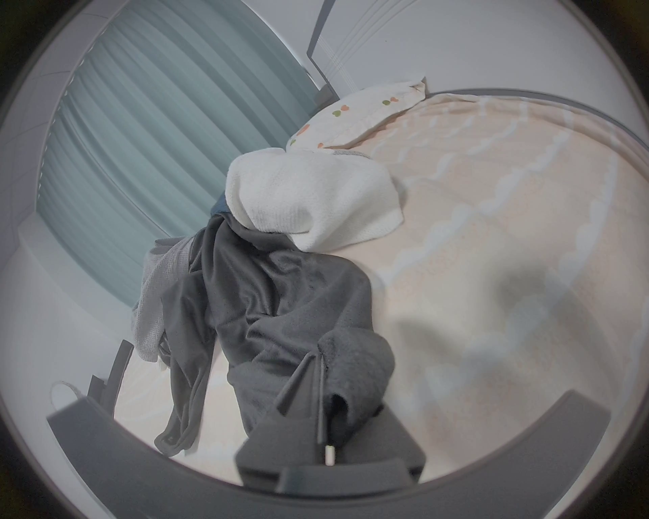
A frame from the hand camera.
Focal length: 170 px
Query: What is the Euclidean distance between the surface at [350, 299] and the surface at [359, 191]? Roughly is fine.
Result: about 8cm
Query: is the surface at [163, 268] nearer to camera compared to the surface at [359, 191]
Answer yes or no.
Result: no
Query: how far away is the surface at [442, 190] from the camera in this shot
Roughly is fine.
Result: about 13cm
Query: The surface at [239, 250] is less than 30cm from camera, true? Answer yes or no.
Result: yes
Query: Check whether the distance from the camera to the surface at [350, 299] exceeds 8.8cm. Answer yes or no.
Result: yes
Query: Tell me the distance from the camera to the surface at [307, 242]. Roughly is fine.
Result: about 15cm
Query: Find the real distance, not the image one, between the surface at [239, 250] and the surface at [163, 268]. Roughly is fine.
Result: about 15cm
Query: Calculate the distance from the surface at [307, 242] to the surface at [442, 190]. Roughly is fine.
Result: about 13cm
